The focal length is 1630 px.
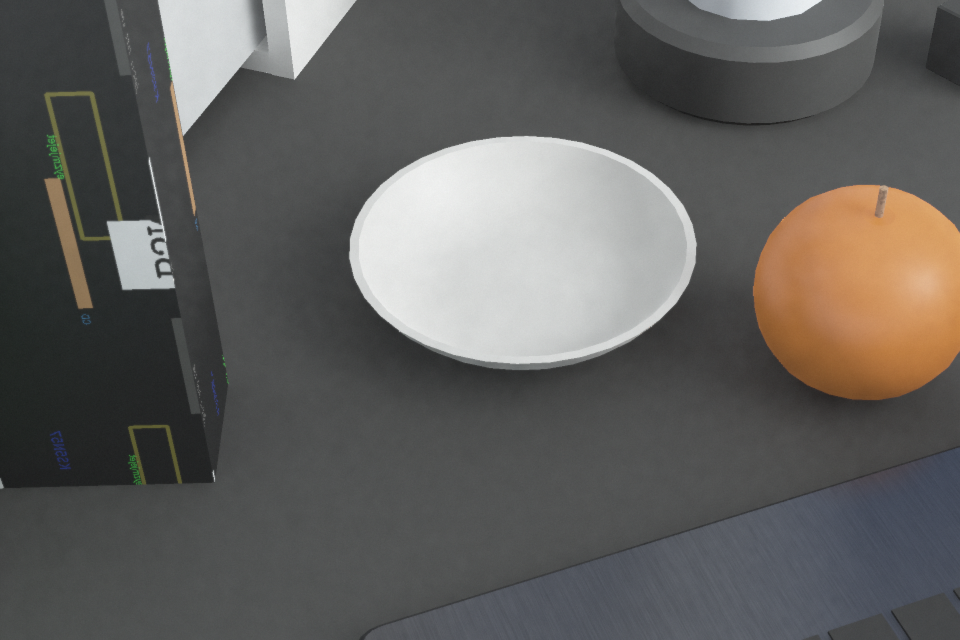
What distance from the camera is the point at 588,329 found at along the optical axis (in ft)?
1.727

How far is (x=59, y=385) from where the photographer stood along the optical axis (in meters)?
0.457

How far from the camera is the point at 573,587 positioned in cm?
44.2

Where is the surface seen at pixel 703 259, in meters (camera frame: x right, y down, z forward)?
(0.076, -0.021, 0.556)

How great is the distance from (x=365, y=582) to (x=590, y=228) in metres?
0.162

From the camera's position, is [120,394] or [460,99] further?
[460,99]

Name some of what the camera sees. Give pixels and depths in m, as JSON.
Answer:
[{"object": "bowl", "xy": [522, 251], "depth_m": 0.555}]

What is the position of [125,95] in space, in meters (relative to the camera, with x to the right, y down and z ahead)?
(-0.085, -0.054, 0.389)

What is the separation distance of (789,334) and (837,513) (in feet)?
0.183

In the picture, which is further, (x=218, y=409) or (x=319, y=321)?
(x=319, y=321)

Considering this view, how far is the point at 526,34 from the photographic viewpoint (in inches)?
25.90

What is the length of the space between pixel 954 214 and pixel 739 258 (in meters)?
0.081

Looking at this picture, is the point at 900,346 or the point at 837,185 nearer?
the point at 900,346

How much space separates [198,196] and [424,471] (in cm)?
15.8

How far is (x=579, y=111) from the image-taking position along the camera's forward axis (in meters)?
0.619

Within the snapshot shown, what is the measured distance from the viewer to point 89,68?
384mm

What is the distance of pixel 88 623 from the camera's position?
45.1 cm

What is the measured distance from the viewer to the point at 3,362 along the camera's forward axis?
0.451 meters
